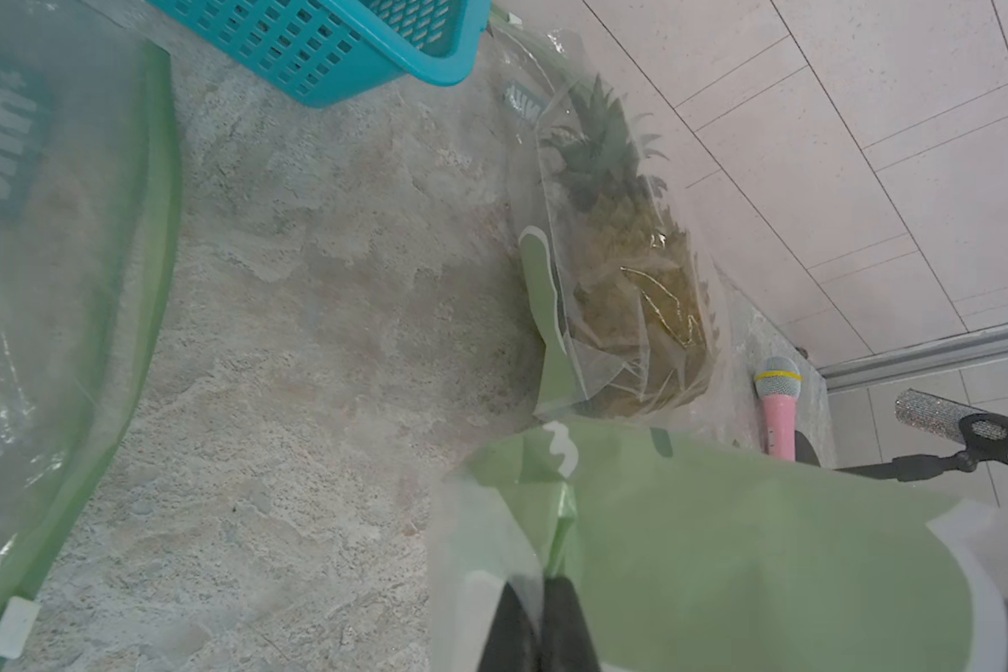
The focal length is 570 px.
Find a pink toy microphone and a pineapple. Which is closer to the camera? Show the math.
Pink toy microphone: at (781, 371), depth ≈ 64.3 cm
Pineapple: at (638, 294), depth ≈ 35.8 cm
Comparison: 35.8 < 64.3
Answer: pineapple
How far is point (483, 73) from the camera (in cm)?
44.7
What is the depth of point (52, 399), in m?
0.207
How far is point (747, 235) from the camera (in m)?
0.697
